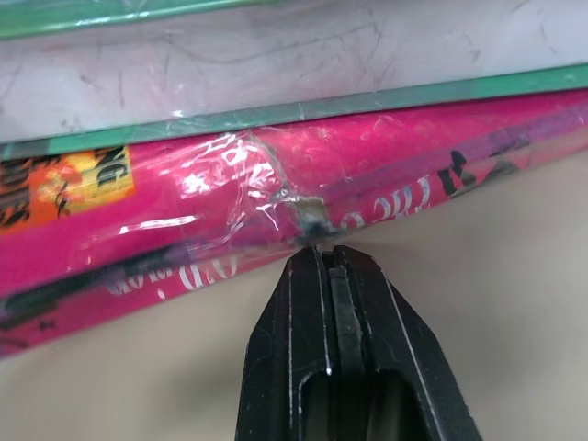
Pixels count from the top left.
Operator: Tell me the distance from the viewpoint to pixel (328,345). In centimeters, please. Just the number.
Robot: 6.1
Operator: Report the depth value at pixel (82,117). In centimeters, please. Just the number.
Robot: 8.0
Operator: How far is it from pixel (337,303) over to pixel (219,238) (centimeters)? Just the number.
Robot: 3.2
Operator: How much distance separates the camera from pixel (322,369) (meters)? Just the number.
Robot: 0.057
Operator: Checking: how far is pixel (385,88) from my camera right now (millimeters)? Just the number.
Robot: 91
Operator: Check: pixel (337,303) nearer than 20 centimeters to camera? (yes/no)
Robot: Yes
